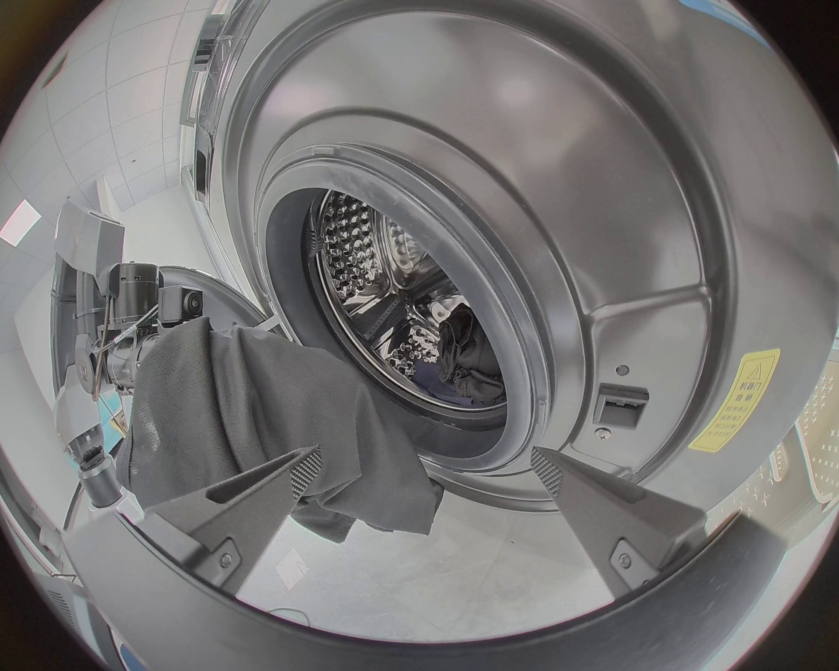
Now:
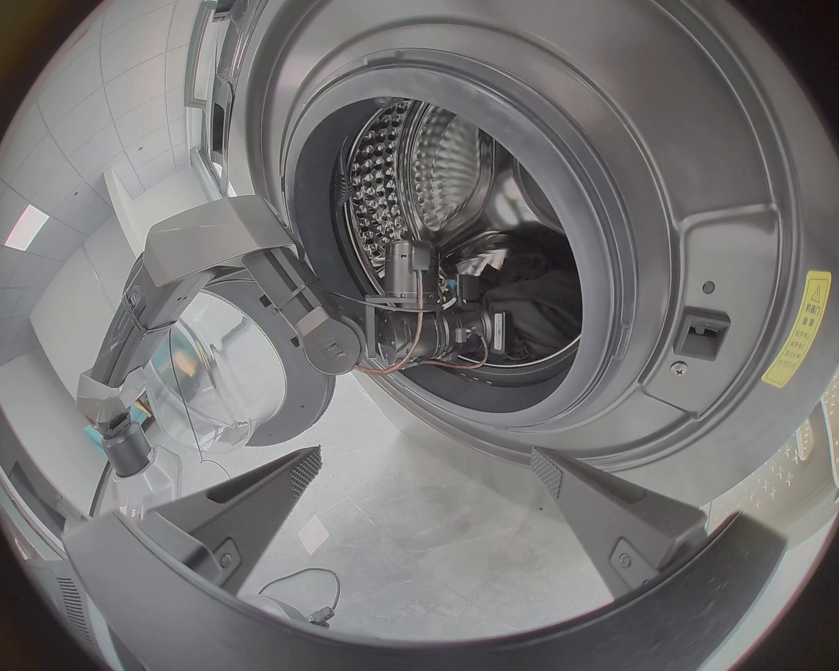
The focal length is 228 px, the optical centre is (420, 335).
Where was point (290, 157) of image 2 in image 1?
[261, 218]
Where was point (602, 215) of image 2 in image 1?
[509, 310]
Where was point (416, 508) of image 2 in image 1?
[391, 543]
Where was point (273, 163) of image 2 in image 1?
[248, 218]
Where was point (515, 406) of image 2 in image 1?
[470, 450]
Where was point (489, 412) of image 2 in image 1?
[447, 455]
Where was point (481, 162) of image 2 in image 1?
hidden
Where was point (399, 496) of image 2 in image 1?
[373, 531]
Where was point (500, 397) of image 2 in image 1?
[458, 441]
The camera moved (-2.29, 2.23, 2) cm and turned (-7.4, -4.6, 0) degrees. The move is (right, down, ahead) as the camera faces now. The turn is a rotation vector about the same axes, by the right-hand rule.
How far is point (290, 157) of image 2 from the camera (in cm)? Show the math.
Same point in image 1: (261, 218)
Lens distortion: too large to triangulate
Estimated depth ≈ 14.2 cm
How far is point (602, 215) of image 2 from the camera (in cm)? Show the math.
Same point in image 1: (509, 310)
Lens distortion: too large to triangulate
Estimated depth ≈ 6.2 cm
